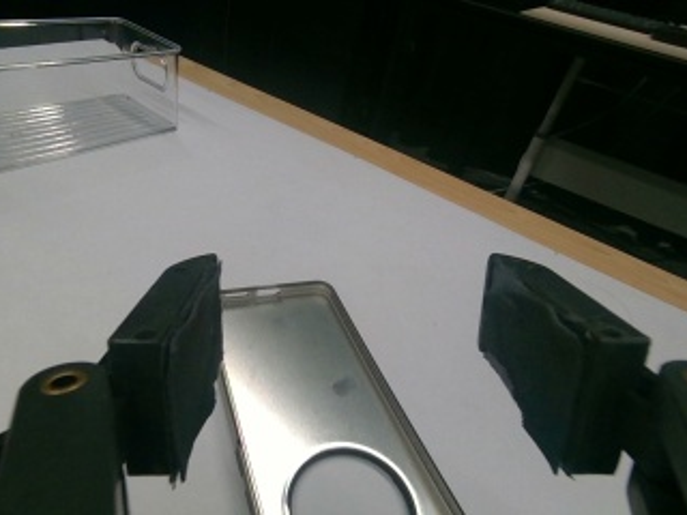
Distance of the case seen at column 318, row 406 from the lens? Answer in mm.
225 mm
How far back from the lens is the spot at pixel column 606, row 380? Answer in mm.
70 mm
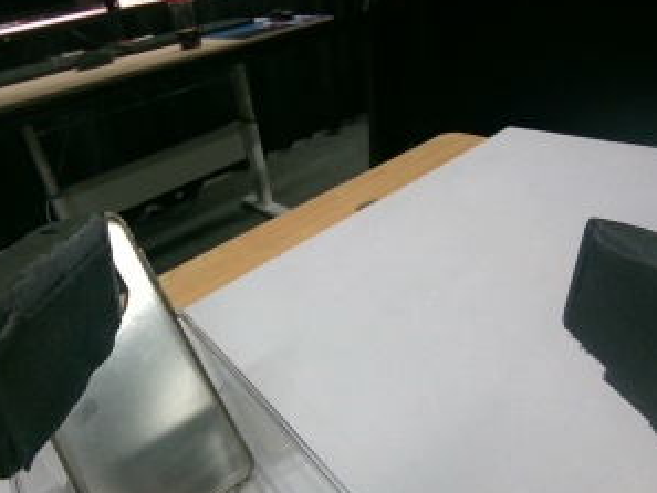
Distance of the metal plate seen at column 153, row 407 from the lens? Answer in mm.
246 mm
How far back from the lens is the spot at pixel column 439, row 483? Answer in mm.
242 mm
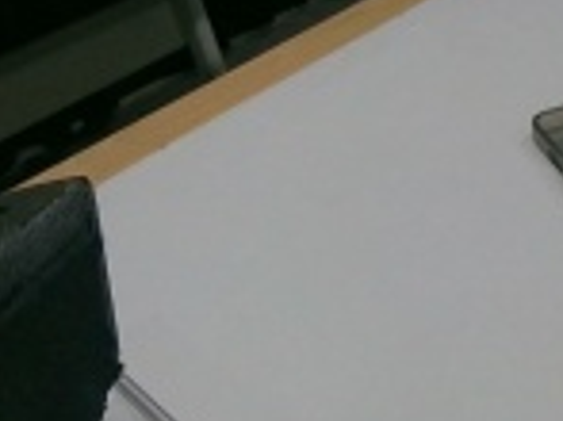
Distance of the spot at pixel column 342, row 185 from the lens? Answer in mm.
398 mm
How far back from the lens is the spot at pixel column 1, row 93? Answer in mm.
1798 mm
